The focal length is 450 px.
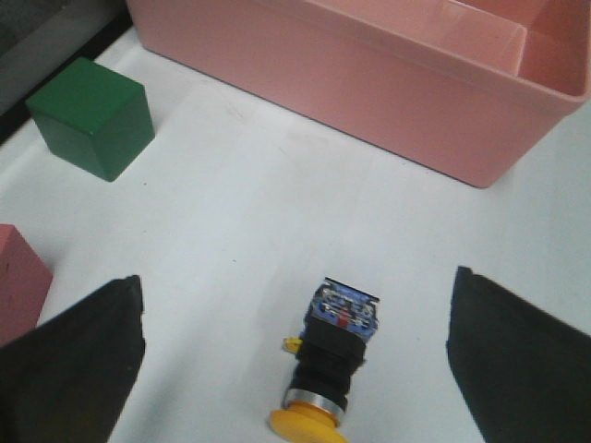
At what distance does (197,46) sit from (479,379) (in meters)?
0.306

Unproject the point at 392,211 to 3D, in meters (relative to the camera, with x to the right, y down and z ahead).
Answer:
(0.067, 0.007, 0.314)

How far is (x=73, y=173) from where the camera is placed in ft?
0.986

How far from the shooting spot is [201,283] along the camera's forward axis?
0.272m

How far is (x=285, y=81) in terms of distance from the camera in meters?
0.324

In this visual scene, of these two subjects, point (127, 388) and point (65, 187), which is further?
point (65, 187)

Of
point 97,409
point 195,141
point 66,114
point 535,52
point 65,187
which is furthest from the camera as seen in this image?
point 535,52

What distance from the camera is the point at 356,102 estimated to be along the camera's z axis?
311 millimetres

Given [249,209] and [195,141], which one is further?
[195,141]

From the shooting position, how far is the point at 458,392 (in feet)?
0.838

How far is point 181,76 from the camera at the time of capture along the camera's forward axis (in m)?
0.360

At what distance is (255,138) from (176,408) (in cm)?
18.5

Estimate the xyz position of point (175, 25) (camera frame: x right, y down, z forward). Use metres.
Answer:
(-0.086, -0.126, 0.326)

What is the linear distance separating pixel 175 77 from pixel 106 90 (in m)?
0.087

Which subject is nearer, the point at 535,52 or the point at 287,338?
the point at 287,338

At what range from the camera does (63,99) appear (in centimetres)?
27.2

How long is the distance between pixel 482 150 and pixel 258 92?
0.548ft

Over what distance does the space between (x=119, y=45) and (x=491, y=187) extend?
31.0cm

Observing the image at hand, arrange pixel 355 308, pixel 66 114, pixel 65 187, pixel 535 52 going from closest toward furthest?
pixel 355 308, pixel 66 114, pixel 65 187, pixel 535 52

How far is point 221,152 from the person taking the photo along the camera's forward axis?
326mm

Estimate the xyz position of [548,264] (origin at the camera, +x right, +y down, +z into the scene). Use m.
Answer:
(0.168, 0.042, 0.306)

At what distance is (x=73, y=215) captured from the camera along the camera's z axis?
285 millimetres

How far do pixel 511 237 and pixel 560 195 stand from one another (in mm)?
63
